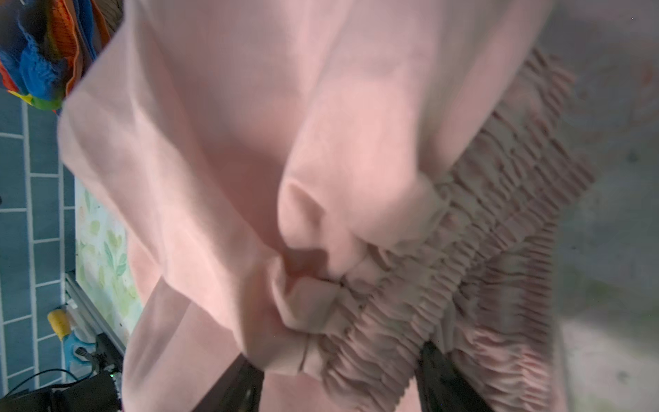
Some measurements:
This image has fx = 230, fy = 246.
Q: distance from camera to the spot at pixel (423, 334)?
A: It's roughly 7.9 cm from the lens.
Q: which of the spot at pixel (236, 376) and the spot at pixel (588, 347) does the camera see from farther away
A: The spot at pixel (588, 347) is farther.
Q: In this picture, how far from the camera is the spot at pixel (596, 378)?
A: Around 9.8 cm.
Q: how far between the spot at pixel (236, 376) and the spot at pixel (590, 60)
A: Roughly 17.1 cm.
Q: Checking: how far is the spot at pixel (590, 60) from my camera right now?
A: 9.5 cm.
